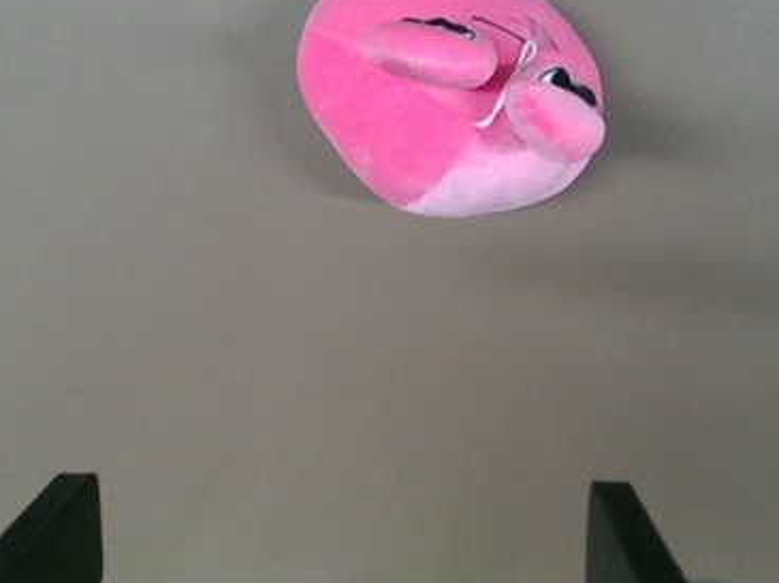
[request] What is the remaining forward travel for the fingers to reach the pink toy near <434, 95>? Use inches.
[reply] 10.4 inches or so.
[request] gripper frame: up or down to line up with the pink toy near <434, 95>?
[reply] You'd move up.
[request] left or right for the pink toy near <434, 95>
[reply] From what I can see, right.
